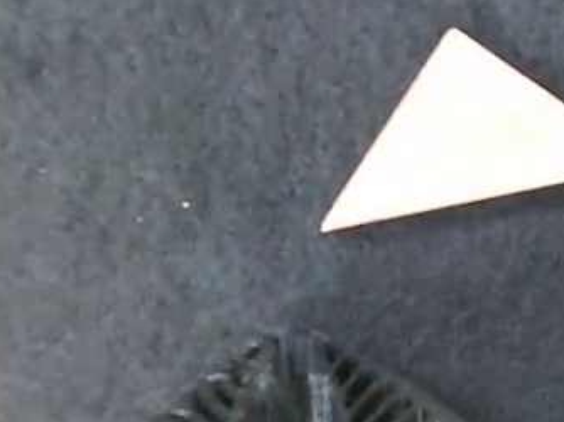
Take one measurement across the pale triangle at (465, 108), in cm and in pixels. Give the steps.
Real size ~ 2.6 cm
Endpoints: (449, 30), (484, 200)
Apparent size = sqrt((484 - 449)**2 + (200 - 30)**2) = 174 px
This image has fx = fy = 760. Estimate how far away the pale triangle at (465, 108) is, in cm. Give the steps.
Distance from the camera = focal length * real size / apparent size = 760 * 2.6 / 174 = 11.4 cm
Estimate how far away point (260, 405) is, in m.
0.109
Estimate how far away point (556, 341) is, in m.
0.125
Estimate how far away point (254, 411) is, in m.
0.107
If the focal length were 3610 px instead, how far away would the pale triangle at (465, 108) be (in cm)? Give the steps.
Distance from the camera = focal length * real size / apparent size = 3610 * 2.6 / 174 = 53.9 cm
